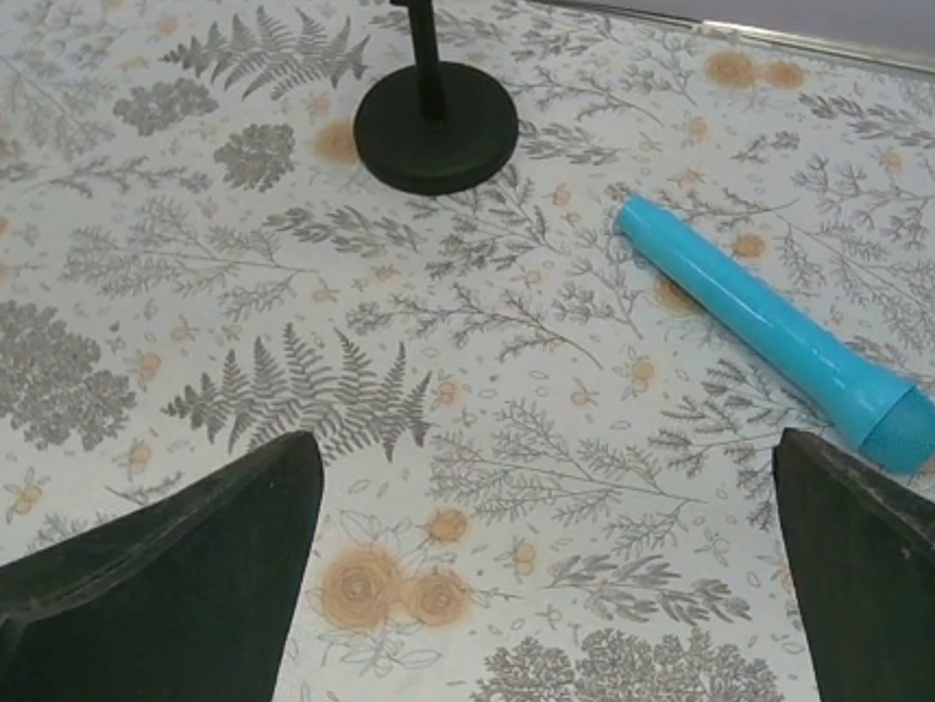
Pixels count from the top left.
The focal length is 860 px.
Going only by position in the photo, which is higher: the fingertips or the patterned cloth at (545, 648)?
The fingertips are higher in the photo.
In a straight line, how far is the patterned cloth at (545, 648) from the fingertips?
About 31.9 cm straight-line.
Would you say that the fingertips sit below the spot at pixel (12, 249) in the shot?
Yes.
